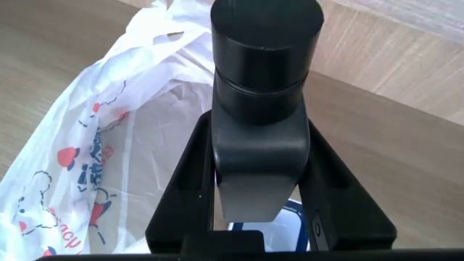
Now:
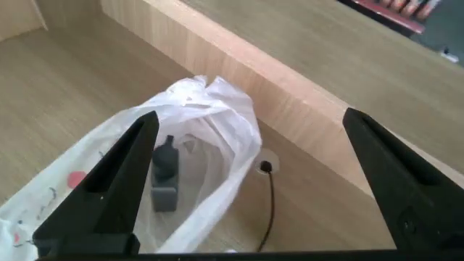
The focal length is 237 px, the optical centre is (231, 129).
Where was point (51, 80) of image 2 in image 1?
[3, 62]
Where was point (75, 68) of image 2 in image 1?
[25, 42]
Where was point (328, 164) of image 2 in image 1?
[332, 73]
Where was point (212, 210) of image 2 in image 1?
hidden
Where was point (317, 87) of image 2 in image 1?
out of view
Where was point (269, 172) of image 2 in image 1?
hidden
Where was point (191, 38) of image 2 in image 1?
out of view
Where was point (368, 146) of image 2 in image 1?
on the gripper
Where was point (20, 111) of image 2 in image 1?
out of view
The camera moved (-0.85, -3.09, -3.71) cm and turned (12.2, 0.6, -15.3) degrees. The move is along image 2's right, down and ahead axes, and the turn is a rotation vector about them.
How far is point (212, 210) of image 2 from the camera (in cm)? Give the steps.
In image 1: hidden, so can't triangulate
Depth ≈ 28.3 cm
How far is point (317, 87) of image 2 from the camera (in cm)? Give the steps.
In image 1: out of view, so can't triangulate
Depth ≈ 20.9 cm
